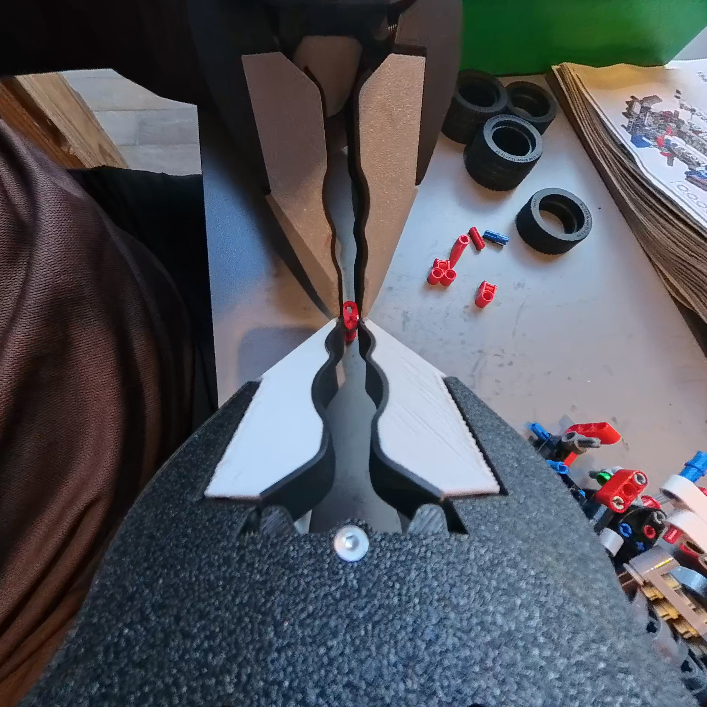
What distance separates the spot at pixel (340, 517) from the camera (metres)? Looking through the camera, the spot at pixel (340, 517) is about 0.139 metres away.
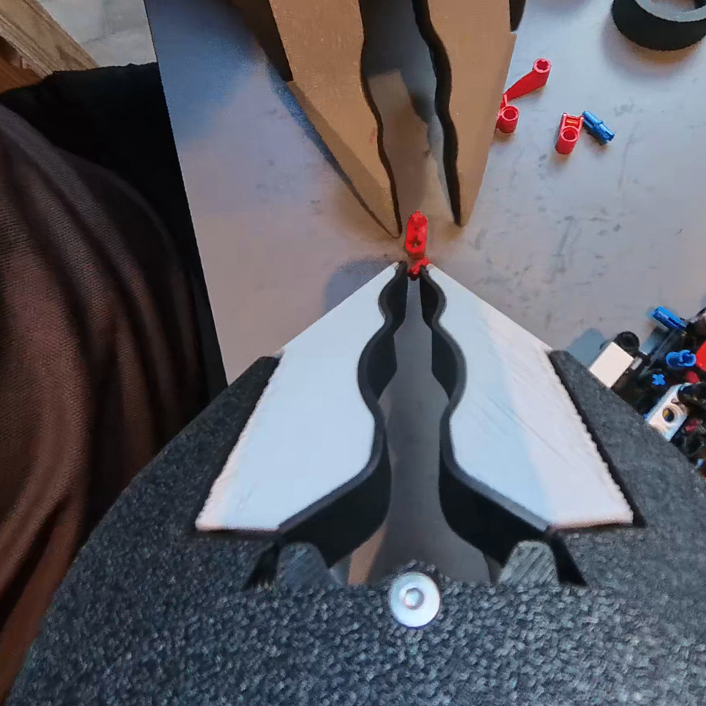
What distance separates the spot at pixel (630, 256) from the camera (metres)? Looking through the camera, the spot at pixel (630, 256) is about 0.153 metres away.
